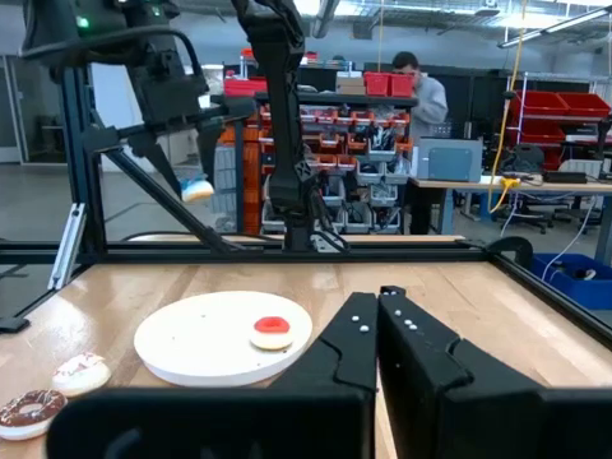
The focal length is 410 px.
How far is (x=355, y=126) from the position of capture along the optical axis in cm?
244.1

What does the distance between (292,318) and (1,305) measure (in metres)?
2.497

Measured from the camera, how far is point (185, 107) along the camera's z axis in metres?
0.429

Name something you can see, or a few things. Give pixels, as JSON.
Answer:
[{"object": "person", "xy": [416, 87]}]

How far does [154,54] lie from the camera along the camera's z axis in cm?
41.6

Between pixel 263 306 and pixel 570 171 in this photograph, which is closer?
pixel 263 306

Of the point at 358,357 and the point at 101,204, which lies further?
the point at 101,204

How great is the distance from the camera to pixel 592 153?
3.041m

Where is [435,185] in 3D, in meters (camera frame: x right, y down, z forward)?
(0.641, -0.217, 1.995)

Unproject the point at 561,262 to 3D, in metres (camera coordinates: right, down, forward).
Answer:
(1.647, 0.210, 2.528)

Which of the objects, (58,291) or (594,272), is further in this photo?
(594,272)

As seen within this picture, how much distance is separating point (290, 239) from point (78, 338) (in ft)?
1.207

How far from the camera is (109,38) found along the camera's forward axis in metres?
0.381

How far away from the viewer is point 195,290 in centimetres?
63.1

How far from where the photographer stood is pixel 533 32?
172.80 inches

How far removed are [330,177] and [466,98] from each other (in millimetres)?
1801

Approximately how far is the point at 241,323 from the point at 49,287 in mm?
323

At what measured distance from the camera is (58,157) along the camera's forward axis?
5010 mm
